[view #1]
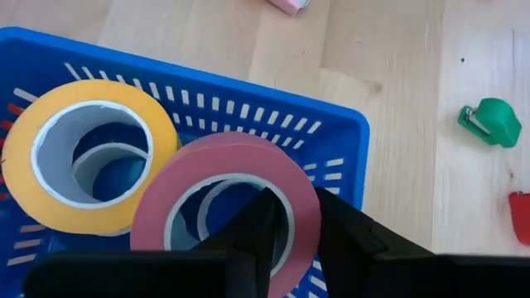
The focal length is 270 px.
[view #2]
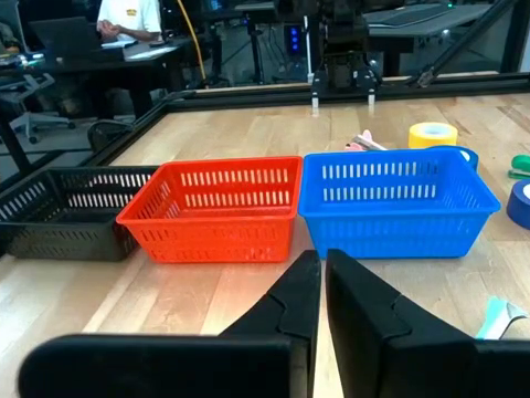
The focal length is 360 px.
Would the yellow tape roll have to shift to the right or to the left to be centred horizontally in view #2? left
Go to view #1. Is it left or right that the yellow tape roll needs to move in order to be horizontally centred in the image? right
